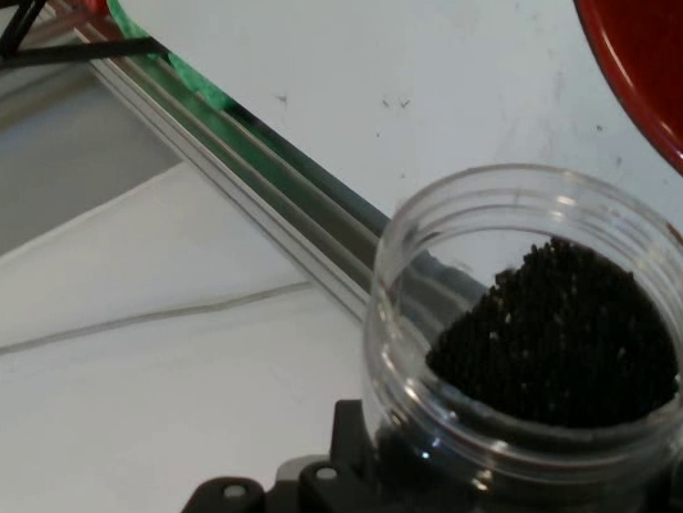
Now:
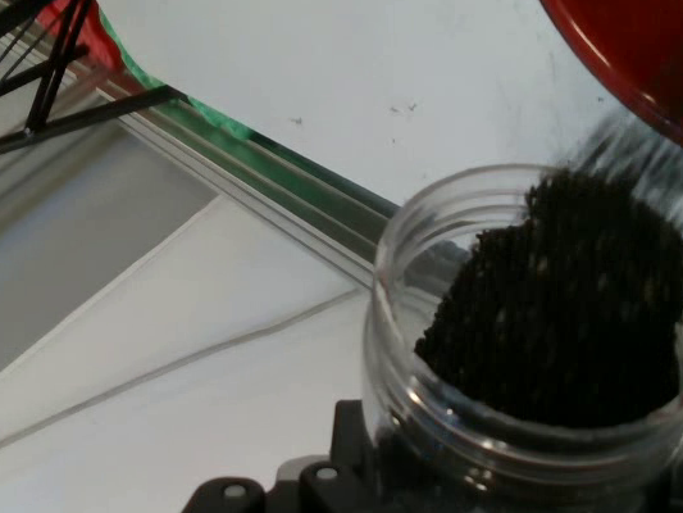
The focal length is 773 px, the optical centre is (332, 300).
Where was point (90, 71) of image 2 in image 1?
[71, 10]
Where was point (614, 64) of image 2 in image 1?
[638, 87]
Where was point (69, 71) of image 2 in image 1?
[49, 5]
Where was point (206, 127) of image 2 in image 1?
[182, 90]
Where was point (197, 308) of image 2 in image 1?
[141, 272]
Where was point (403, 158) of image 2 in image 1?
[384, 155]
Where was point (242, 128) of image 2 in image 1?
[221, 98]
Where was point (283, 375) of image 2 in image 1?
[218, 355]
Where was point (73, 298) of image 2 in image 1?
[11, 239]
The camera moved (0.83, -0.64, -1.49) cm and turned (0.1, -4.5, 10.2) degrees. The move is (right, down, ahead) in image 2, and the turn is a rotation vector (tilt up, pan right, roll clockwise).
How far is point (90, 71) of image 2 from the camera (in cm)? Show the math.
In image 1: (71, 10)
Lens distortion: small
Without the rotation = (71, 10) rotated by (-0.1, 4.5, -10.2) degrees = (91, 63)
Shift in y = 63 - 71 = -8 px, too small to triangulate
Estimated depth ≈ 106.1 cm
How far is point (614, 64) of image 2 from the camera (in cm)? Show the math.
In image 1: (638, 87)
Lens distortion: small
Without the rotation = (638, 87) rotated by (-0.1, 4.5, -10.2) degrees = (666, 23)
Shift in x = 666 - 614 = 52 px
Pixels from centre = 666 - 332 = 334 px
Depth = (focal length × move right - pixels from centre × move ahead) / shift = (773 × 0.83 - 334 × (-1.49)) / 52 = (641.59 - (-497.66)) / 52 = 1139.25 / 52 = 21.9 cm
